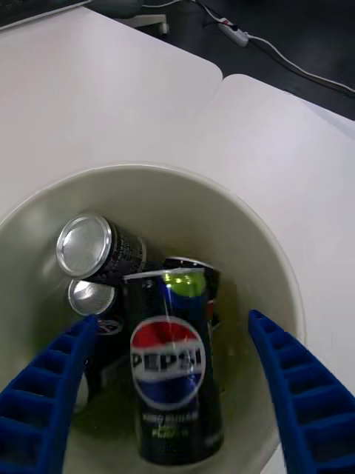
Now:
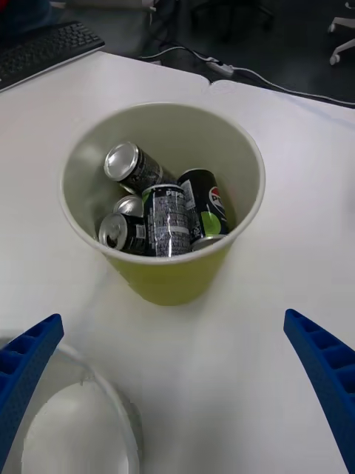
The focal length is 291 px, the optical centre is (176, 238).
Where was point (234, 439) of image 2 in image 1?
out of view
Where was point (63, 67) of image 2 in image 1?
[35, 24]
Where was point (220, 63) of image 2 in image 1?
[235, 27]
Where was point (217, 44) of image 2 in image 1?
[234, 3]
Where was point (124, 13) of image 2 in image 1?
out of view
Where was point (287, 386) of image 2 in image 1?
out of view
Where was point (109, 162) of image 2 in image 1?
[65, 244]
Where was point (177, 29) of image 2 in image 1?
out of view
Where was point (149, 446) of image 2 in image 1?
out of view
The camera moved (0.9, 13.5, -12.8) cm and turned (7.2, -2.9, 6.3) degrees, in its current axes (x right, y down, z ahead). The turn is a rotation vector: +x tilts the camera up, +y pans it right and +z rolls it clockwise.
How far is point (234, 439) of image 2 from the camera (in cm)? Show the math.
Match in image 1: out of view, so can't triangulate
Estimated depth ≈ 37.4 cm
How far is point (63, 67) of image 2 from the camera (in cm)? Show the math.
Match in image 1: (35, 24)
Lens distortion: small
Without the rotation = (35, 24) rotated by (-7.2, 2.9, -6.3) degrees = (44, 94)
Shift in y = 94 − 67 = 27 px
Pixels from centre = 94 − 238 = -144 px
Depth = (focal length × move down − pixels from centre × move ahead) ÷ shift = (291 × 13.5 − (-144) × (-12.8)) ÷ 27 = (3928.5 − 1843.2) ÷ 27 = 2085.3 ÷ 27 = 77.2 cm
